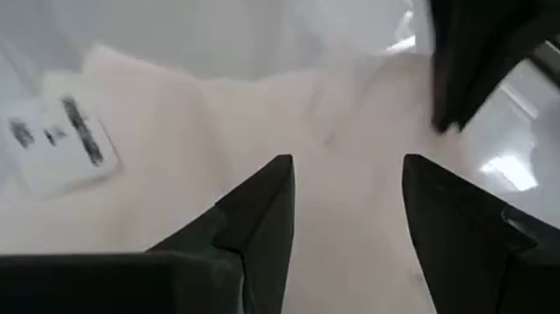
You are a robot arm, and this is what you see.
Query: Along the approach axis only, how far from the fingertips to the small white tag?
Result: 9.2 cm or so.
Query: distance left right from fingers to the small white tag?
Result: Looks like 14.5 cm left.
